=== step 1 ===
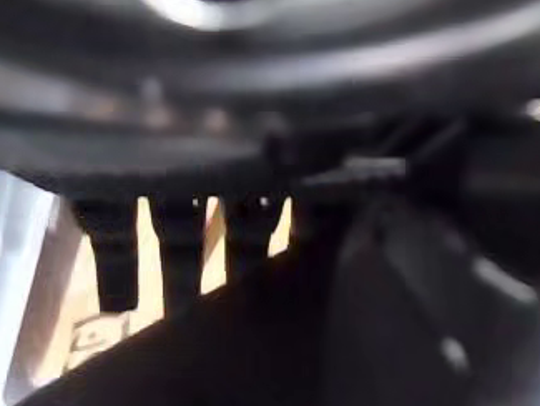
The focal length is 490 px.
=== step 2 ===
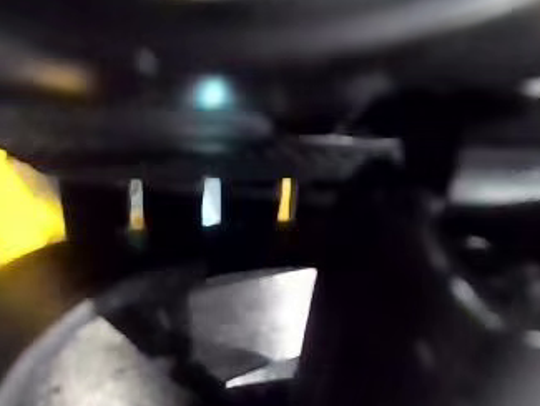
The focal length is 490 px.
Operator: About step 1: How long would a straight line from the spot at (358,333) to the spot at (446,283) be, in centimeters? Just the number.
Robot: 1.5
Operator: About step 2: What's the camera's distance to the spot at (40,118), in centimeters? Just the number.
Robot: 5.2
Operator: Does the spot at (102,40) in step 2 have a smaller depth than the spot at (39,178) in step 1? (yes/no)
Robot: Yes
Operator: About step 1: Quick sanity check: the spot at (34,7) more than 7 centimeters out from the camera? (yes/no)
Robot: No
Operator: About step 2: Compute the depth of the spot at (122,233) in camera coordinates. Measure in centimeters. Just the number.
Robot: 7.7
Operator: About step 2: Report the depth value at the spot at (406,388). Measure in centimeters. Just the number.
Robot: 5.3
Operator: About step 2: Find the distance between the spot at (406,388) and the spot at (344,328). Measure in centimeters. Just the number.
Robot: 1.1
